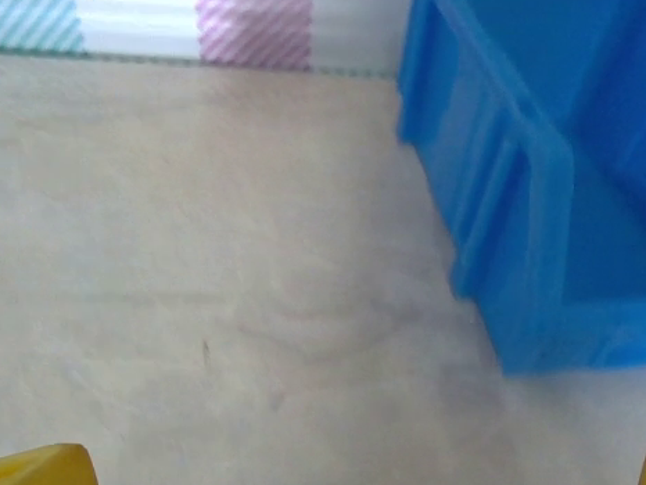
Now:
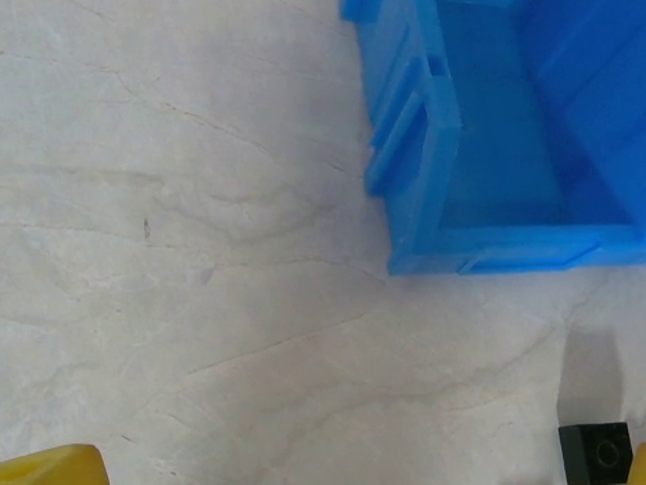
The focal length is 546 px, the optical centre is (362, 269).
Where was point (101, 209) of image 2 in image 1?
[156, 334]
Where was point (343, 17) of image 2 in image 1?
[402, 141]
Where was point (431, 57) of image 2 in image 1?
[520, 101]
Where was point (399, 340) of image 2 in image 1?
[531, 467]
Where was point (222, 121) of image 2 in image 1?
[287, 239]
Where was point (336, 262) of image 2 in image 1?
[432, 375]
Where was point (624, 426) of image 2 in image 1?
out of view
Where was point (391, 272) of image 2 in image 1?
[505, 372]
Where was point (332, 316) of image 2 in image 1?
[437, 441]
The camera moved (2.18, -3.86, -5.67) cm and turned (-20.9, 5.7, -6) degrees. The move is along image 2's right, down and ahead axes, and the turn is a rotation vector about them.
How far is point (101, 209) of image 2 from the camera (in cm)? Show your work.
Match in image 1: (156, 334)
Lens distortion: small
Without the rotation = (156, 334) rotated by (20.9, -5.7, 6) degrees = (88, 103)
Disparity in y = 103 - 209 = -106 px
Pixels from centre = 103 - 269 = -166 px
Depth = (focal length × move down - pixels from centre × move ahead) / disparity = (546 × (-3.86) - (-166) × (-5.67)) / (-106) = (-2107.56 - 941.22) / (-106) = -3048.78 / (-106) = 28.8 cm
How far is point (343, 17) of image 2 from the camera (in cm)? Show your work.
Match in image 1: (402, 141)
Lens distortion: small
Without the rotation = (402, 141) rotated by (20.9, -5.7, 6) degrees = (376, -96)
Disparity in y = -96 - 17 = -113 px
Pixels from centre = -96 - 269 = -365 px
Depth = (focal length × move down - pixels from centre × move ahead) / disparity = (546 × (-3.86) - (-365) × (-5.67)) / (-113) = (-2107.56 - 2069.55) / (-113) = -4177.11 / (-113) = 37.0 cm
